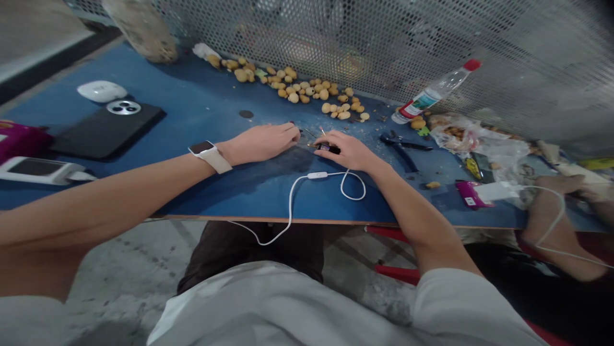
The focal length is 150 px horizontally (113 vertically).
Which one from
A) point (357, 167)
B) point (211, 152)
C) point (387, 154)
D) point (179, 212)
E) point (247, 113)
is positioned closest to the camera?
point (211, 152)

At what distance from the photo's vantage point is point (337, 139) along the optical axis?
30.6cm

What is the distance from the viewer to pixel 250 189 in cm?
27.6

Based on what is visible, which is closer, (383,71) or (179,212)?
(179,212)

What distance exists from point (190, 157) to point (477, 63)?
0.647 m

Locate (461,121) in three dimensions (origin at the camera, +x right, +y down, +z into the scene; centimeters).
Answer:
(57.1, -25.9, 54.3)

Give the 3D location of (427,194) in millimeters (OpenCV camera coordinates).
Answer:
(329, 69, 398)

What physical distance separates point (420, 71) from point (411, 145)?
305 millimetres

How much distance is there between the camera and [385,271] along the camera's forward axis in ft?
3.562

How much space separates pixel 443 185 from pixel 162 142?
27.74 inches

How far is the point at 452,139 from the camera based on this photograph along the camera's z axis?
501 mm

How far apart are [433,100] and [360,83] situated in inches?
9.21

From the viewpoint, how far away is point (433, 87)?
1.363ft

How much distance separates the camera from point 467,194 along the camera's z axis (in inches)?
16.56

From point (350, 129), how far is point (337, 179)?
8.80 inches

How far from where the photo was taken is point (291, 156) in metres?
0.333

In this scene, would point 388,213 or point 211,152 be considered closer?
point 211,152

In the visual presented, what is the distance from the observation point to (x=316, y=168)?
1.094ft

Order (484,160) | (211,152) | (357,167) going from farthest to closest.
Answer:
(484,160) → (357,167) → (211,152)

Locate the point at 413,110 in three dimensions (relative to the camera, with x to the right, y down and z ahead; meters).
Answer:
(0.343, -0.266, 0.467)

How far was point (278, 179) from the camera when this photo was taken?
30.1 centimetres

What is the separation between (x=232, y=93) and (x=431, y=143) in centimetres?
66.4

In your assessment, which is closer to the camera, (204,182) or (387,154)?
(204,182)
